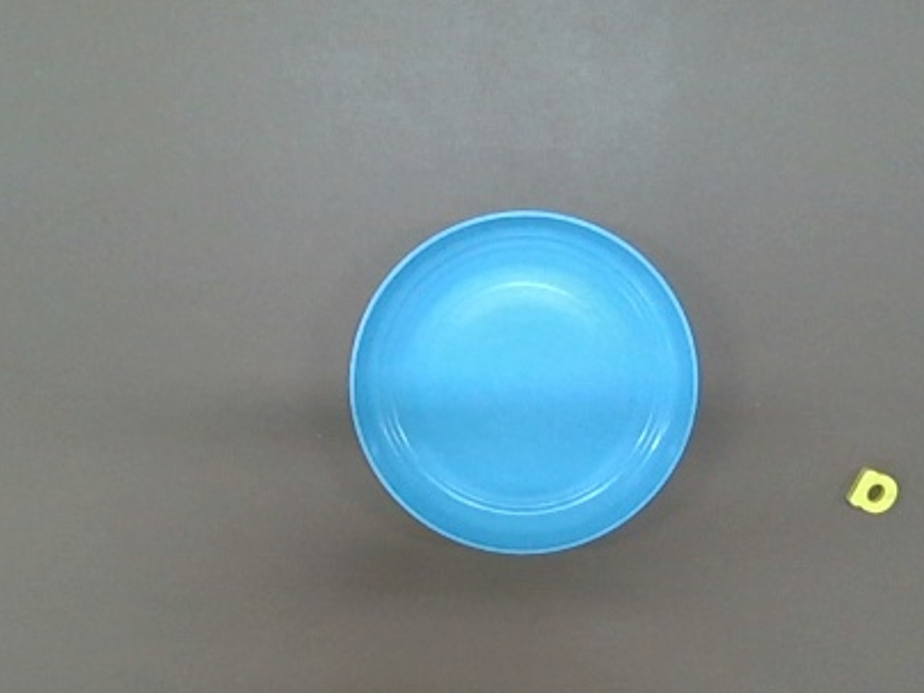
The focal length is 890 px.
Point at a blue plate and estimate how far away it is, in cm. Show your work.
Pixel: (522, 353)
Endpoints: (351, 381), (696, 381)
Span in pixels = 696 - 351 = 345 px
Physical span ≈ 19.5 cm
Depth = focal length × physical span / span in pixels = 890 × 19.5 / 345 = 50.3 cm
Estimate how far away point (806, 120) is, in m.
0.48
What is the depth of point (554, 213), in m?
0.50
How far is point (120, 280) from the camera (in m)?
0.52
